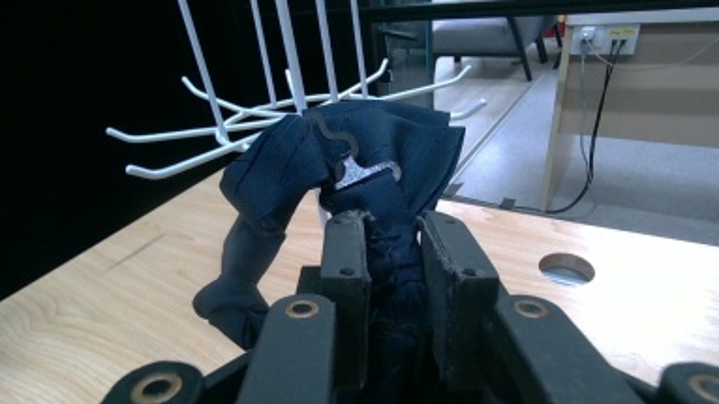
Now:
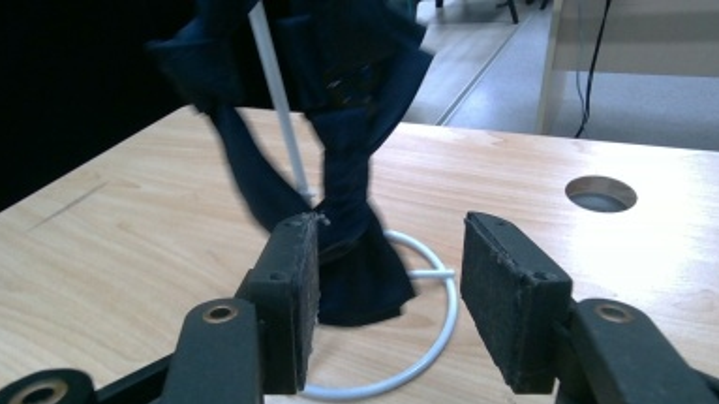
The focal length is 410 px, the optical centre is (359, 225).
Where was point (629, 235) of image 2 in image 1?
[584, 305]
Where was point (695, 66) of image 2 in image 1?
[691, 137]
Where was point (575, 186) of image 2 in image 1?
[548, 260]
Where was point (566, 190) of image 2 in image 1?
[539, 264]
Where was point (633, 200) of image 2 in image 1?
[592, 274]
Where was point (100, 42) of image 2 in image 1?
[152, 98]
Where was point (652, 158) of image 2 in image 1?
[613, 240]
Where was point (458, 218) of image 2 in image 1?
hidden
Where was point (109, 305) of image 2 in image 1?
[174, 338]
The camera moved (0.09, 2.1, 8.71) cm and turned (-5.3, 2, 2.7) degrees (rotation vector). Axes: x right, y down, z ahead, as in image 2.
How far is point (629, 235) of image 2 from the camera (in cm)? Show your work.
In image 1: (584, 305)
Lens distortion: small
Corrected for the turn = (584, 305) rotated by (5.3, -2, -2.7) degrees = (566, 255)
Shift in x = 566 - 629 = -63 px
Pixels from centre = 566 - 359 = 207 px
Depth = (focal length * move right - pixels from centre * move ahead) / shift = (410 * 0.09 - 207 * 8.71) / (-63) = (36.9 - 1802.97) / (-63) = -1766.07 / (-63) = 28.0 cm
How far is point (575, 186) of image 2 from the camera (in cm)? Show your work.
In image 1: (548, 260)
Lens distortion: small
Corrected for the turn = (548, 260) rotated by (5.3, -2, -2.7) degrees = (531, 213)
Shift in x = 531 - 575 = -44 px
Pixels from centre = 531 - 359 = 172 px
Depth = (focal length * move right - pixels from centre * move ahead) / shift = (410 * 0.09 - 172 * 8.71) / (-44) = (36.9 - 1498.12) / (-44) = -1461.22 / (-44) = 33.2 cm
